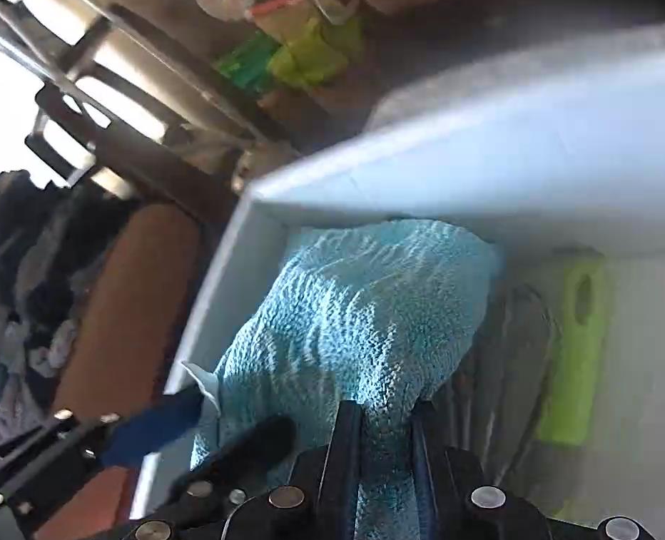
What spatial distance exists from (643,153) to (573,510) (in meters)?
0.139

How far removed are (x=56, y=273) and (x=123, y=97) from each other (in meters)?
0.799

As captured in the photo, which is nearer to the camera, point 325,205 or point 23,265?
point 325,205

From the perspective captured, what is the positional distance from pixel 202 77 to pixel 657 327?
1.148 m

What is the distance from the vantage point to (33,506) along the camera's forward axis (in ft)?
0.365

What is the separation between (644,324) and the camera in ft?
0.488

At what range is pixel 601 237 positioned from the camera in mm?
169

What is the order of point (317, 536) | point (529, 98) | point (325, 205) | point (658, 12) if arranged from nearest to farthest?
point (317, 536), point (529, 98), point (325, 205), point (658, 12)

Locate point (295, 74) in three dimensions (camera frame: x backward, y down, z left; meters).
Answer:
(-1.148, -0.547, 0.115)

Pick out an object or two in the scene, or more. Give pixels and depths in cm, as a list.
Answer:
- green-handled whisk (571,351): 16.8 cm

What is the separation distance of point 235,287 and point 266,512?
0.592 feet

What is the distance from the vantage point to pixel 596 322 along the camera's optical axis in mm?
165

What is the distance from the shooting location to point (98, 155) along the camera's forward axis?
691 mm

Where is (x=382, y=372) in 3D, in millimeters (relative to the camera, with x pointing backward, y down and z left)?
(-122, 29, -14)

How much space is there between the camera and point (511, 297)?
0.665 ft

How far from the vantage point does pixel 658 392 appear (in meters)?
0.132

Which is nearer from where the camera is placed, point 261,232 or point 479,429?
point 479,429

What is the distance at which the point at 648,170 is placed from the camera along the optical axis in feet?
0.411
